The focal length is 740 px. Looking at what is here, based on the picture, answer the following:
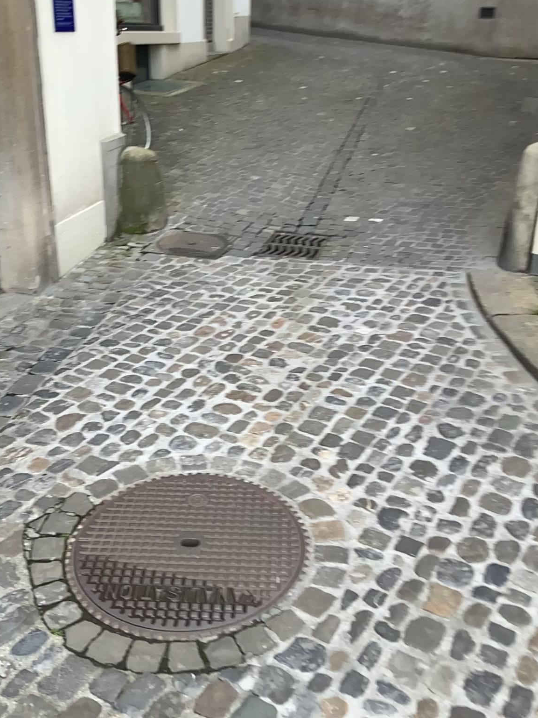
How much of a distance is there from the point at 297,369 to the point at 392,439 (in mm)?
645

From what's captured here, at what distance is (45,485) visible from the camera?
2.50 m

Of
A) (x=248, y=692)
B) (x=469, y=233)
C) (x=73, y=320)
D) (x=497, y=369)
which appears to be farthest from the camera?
(x=469, y=233)

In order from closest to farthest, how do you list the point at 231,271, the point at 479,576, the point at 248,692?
the point at 248,692
the point at 479,576
the point at 231,271

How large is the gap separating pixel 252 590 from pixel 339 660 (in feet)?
1.10

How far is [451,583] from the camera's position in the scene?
6.95ft

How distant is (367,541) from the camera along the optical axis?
89.7 inches

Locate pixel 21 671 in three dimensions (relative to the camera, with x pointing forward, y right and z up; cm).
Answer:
(181, -60, -76)

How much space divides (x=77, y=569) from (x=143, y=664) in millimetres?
405

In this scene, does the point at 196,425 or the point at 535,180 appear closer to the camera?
the point at 196,425

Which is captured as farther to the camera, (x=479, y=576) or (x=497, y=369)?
(x=497, y=369)

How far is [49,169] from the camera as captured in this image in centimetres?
407

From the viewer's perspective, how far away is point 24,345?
3.51 m

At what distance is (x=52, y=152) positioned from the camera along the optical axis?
162 inches

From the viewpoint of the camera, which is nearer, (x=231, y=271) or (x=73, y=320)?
(x=73, y=320)

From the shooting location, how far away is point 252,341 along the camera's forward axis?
355 cm

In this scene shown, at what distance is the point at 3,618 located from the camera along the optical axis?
1963 mm

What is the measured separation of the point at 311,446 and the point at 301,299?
56.8 inches

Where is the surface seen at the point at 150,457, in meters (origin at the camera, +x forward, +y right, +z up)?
(2.68, -0.43, -0.35)

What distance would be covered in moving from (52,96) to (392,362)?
2.36m

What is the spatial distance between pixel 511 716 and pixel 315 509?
868 millimetres

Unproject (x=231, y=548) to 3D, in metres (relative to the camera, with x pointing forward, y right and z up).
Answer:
(2.25, -0.11, -0.57)

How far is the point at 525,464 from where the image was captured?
8.76 feet
